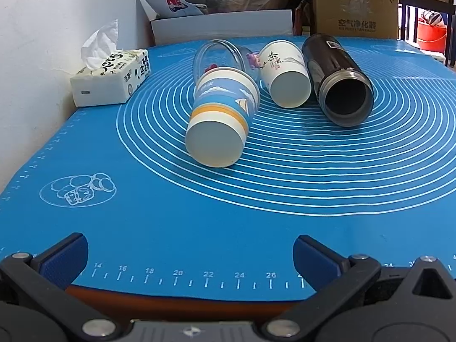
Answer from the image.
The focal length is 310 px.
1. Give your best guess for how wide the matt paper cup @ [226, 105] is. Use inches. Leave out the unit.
2.1
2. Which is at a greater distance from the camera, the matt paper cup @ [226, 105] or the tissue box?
tissue box
